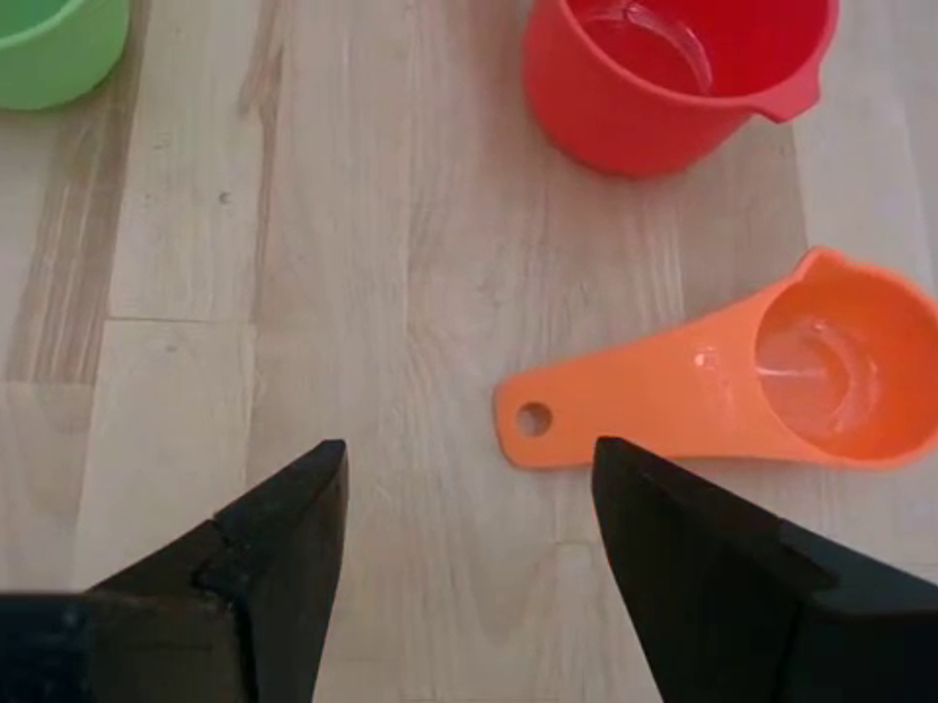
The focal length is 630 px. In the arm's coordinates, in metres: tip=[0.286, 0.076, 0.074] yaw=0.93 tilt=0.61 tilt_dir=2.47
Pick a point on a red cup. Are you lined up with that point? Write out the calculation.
Red cup: at (667, 51)
Going straight down, the gripper lands at: (436, 484)
Gap right in the image ≈ 0.083 m
Gap up in the image ≈ 0.153 m
Image right, in the arm's axes = (cos(yaw), sin(yaw)) = (cos(0.93), sin(0.93)) = (0.598, 0.802)
Image up, in the arm's axes = (-sin(yaw), cos(yaw)) = (-0.802, 0.598)
Move = gap right × image right + gap up × image up = 0.083 × (0.598, 0.802) + 0.153 × (-0.802, 0.598) = (-0.073, 0.158) m
New position = tip + move = (0.286, 0.076) + (-0.073, 0.158) = (0.213, 0.234) m
Distance to move = √((-0.073)² + 0.158²) = 0.174 m
Lined up (within 0.02 m)? 0.174 ≥ 0.02, so no
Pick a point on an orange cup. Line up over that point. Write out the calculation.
Orange cup: at (823, 373)
Going straight down, the gripper lands at: (436, 484)
Gap right in the image ≈ 0.124 m
Gap up in the image ≈ 0.035 m
Image right, in the arm's axes = (cos(yaw), sin(yaw)) = (cos(0.93), sin(0.93)) = (0.598, 0.802)
Image up, in the arm's axes = (-sin(yaw), cos(yaw)) = (-0.802, 0.598)
Move = gap right × image right + gap up × image up = 0.124 × (0.598, 0.802) + 0.035 × (-0.802, 0.598) = (0.046, 0.120) m
New position = tip + move = (0.286, 0.076) + (0.046, 0.120) = (0.332, 0.196) m
Distance to move = √(0.046² + 0.120²) = 0.129 m
Lined up before the move (within 0.02 m)? 0.129 ≥ 0.02, so no
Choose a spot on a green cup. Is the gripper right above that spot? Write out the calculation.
Green cup: at (24, 51)
Going straight down, the gripper lands at: (436, 484)
Gap right in the image ≈ -0.118 m
Gap up in the image ≈ 0.114 m
Image right, in the arm's axes = (cos(yaw), sin(yaw)) = (cos(0.93), sin(0.93)) = (0.598, 0.802)
Image up, in the arm's axes = (-sin(yaw), cos(yaw)) = (-0.802, 0.598)
Move = gap right × image right + gap up × image up = -0.118 × (0.598, 0.802) + 0.114 × (-0.802, 0.598) = (-0.162, -0.026) m
New position = tip + move = (0.286, 0.076) + (-0.162, -0.026) = (0.124, 0.050) m
Distance to move = √((-0.162)² + (-0.026)²) = 0.164 m
Lined up (within 0.02 m)? 0.164 ≥ 0.02, so no
